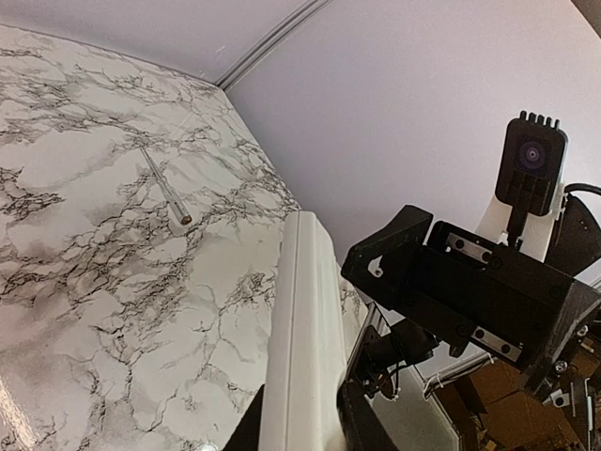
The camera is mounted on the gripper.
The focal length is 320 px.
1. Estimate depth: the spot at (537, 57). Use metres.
The camera is 0.546 metres from the spot at (537, 57).
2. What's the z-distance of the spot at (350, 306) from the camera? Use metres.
0.670 metres, roughly.
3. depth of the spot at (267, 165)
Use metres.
0.736 metres or so.
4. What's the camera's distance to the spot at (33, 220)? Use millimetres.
It's about 215 millimetres away.
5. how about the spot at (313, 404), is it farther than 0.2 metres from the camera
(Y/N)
N
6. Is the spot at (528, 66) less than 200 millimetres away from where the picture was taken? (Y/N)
N
